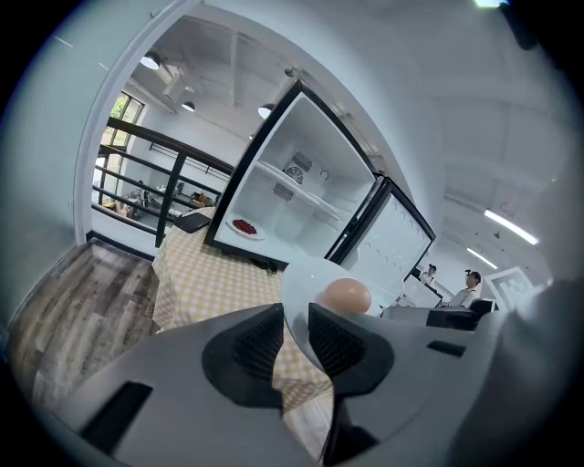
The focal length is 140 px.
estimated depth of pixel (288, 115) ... 322 mm
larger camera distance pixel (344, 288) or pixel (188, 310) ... Pixel (188, 310)
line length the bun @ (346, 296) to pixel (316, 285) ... 34 mm
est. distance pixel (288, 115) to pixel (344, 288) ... 446 mm
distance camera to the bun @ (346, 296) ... 119 mm
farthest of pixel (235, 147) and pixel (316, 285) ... Pixel (235, 147)
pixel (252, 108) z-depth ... 3687 mm
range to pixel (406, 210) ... 444 mm
